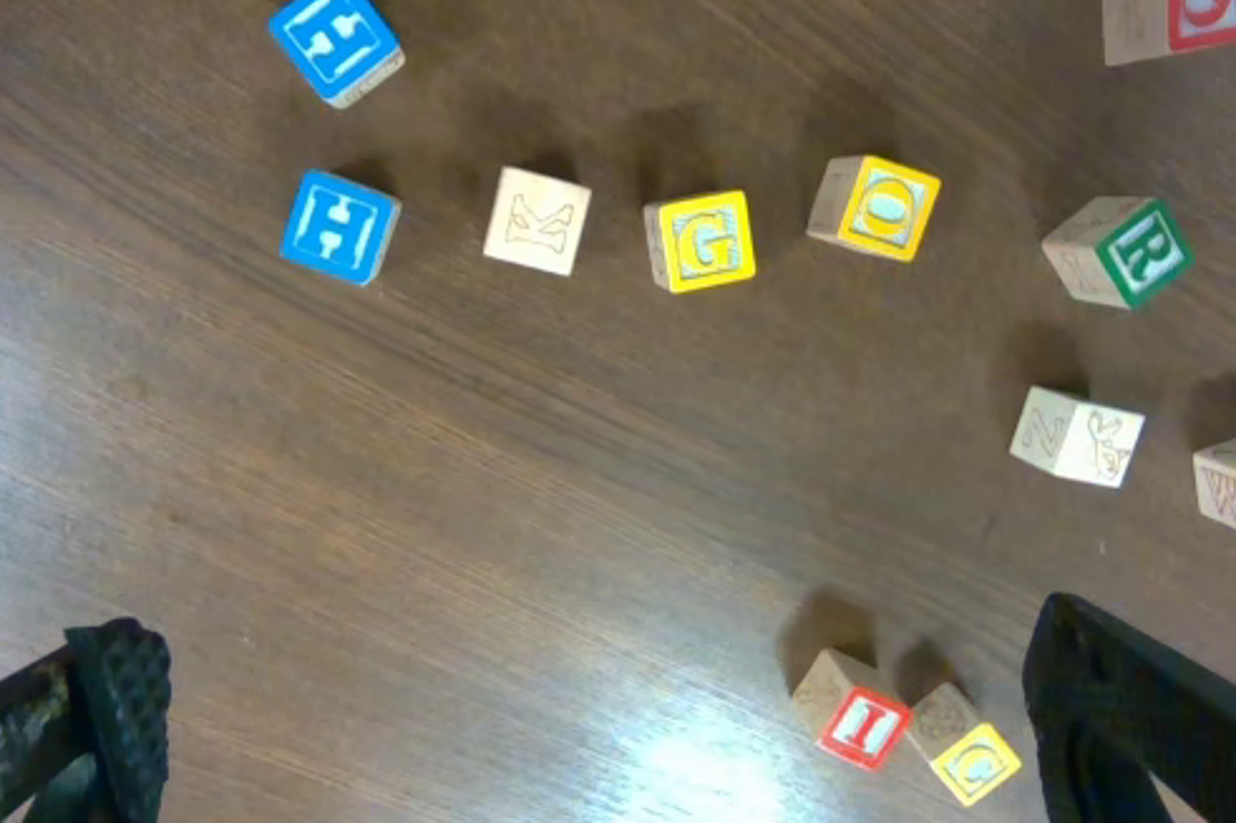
With pixel rows counted downward from the top edge, which has the smaller row number, the blue-framed cube at pixel (346,215) or the block at pixel (333,33)?
(A) the block (B) the blue-framed cube
Answer: (A)
Which image direction, left or right, takes a centred tool away from the block at pixel (333,33)?
(A) left (B) right
Answer: (B)
